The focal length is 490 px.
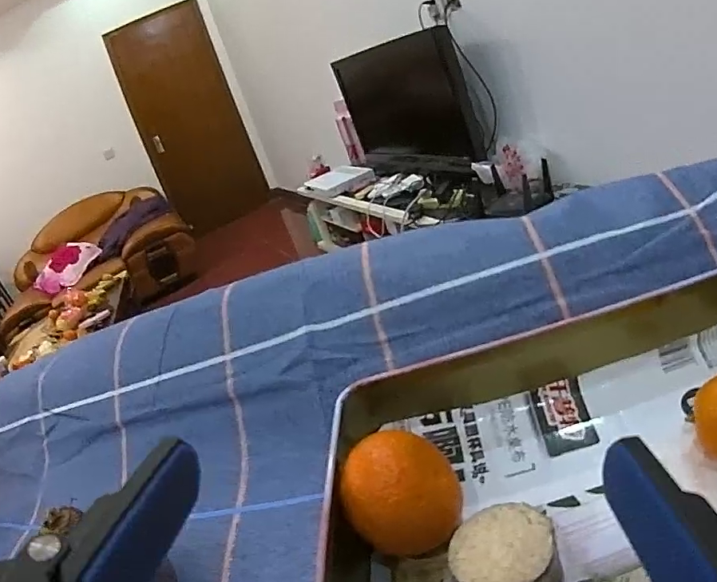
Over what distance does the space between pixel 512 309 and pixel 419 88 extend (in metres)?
1.459

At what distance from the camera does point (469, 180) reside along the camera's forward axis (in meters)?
1.446

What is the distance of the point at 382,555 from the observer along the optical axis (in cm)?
17.1

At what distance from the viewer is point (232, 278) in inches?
121.23

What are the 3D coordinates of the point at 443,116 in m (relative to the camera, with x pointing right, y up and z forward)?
(0.266, 0.560, 1.486)

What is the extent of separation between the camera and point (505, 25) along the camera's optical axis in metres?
1.241

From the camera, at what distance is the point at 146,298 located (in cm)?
308.2

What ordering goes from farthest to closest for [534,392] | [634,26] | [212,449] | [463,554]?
[634,26] > [212,449] > [534,392] > [463,554]

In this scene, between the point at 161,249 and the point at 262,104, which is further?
the point at 262,104

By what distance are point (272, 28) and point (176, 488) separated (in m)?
3.200

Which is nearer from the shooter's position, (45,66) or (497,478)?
(497,478)

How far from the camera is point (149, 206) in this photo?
333.6 centimetres

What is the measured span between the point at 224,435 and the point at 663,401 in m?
0.224

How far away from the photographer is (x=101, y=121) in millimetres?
3600

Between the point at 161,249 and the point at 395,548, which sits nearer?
the point at 395,548

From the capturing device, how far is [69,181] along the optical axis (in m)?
3.577

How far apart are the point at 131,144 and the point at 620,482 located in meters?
4.395

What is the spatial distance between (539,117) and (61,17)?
4.094 m

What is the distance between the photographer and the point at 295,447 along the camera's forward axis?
0.786ft

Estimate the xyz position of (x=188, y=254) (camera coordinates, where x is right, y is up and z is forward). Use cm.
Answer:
(-116.3, 25.2, 319.2)

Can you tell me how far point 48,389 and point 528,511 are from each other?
13.42 inches

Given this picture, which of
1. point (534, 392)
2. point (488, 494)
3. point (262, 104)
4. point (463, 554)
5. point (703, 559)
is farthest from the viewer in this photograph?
point (262, 104)

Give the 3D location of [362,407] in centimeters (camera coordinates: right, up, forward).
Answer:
(0.2, -4.9, 20.4)
